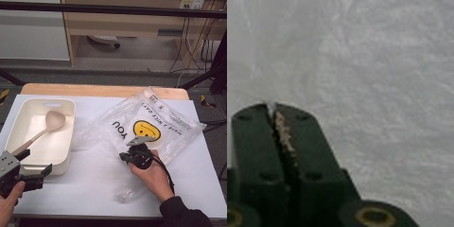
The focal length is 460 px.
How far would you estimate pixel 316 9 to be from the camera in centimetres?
14.0

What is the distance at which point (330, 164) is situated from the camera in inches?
3.32

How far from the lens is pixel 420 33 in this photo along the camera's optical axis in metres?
0.139

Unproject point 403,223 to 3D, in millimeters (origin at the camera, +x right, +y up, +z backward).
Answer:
(9, -17, -73)

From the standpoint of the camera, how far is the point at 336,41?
135 mm

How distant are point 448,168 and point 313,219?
0.040 m

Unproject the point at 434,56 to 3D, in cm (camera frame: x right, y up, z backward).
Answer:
(2.4, 1.5, -13.4)

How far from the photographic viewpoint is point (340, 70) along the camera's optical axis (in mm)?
129

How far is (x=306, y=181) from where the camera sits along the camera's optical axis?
0.078 m

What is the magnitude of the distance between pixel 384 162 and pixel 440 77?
0.031 meters

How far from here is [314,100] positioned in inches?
4.80

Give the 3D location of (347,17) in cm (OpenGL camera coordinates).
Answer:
(0.1, 2.8, -14.1)

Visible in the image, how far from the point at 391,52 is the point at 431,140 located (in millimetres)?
32

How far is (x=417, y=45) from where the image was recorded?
0.447ft

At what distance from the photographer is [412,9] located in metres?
0.145
